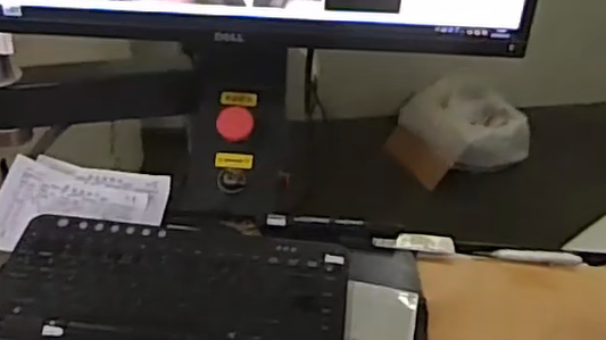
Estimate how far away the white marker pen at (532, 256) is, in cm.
72.8
